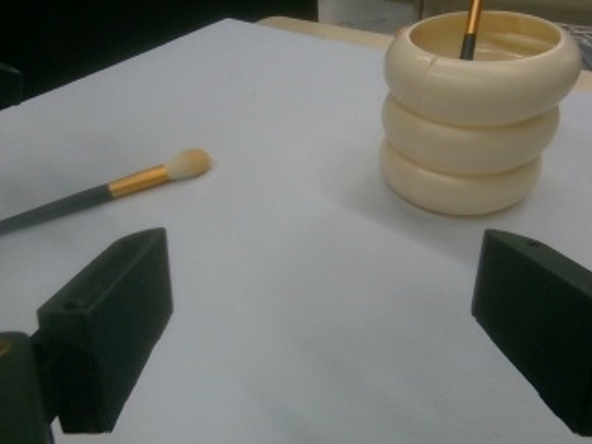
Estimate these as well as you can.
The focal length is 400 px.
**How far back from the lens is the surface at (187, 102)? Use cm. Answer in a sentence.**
In this image, the depth of the surface at (187, 102) is roughly 42.8cm.

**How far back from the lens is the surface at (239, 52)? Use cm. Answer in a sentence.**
In this image, the depth of the surface at (239, 52) is roughly 51.7cm.

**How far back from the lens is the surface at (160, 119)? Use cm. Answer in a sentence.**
In this image, the depth of the surface at (160, 119) is roughly 40.6cm.

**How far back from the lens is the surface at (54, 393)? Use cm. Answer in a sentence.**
In this image, the depth of the surface at (54, 393) is roughly 6.4cm.

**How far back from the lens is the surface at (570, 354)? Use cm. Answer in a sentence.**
In this image, the depth of the surface at (570, 354) is roughly 7.5cm.

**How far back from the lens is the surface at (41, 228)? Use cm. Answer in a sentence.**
In this image, the depth of the surface at (41, 228) is roughly 29.7cm.

